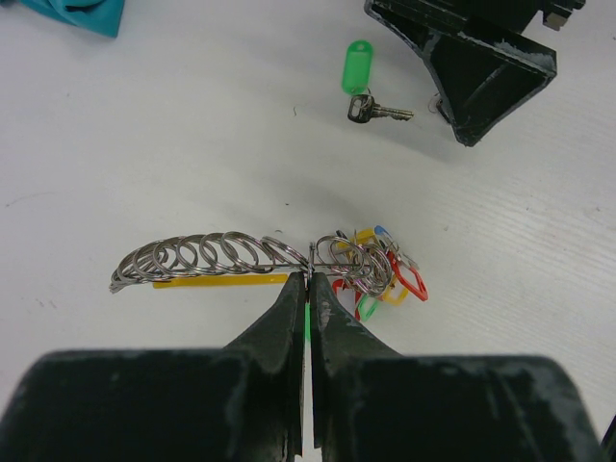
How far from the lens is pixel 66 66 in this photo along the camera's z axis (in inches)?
15.22

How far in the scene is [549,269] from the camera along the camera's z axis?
0.263 meters

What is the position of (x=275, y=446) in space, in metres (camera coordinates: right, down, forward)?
(-0.006, 0.035, 0.060)

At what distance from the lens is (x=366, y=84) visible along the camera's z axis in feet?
1.003

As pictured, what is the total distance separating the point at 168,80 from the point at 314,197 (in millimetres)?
186

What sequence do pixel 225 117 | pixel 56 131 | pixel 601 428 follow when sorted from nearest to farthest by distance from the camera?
pixel 601 428, pixel 225 117, pixel 56 131

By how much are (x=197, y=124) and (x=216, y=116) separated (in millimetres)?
19

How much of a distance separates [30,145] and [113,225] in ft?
0.459

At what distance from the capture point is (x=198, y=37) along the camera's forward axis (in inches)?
13.86

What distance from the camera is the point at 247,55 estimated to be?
33.7cm

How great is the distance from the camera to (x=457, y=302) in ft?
0.900

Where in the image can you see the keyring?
(310, 258)

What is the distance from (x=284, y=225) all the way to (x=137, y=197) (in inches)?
5.82

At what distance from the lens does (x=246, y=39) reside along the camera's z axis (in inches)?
13.37

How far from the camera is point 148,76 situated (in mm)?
361

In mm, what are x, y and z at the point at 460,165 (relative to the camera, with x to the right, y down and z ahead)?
(111, -49, 284)

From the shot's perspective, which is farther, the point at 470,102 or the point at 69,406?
the point at 470,102

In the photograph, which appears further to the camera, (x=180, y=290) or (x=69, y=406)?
(x=180, y=290)
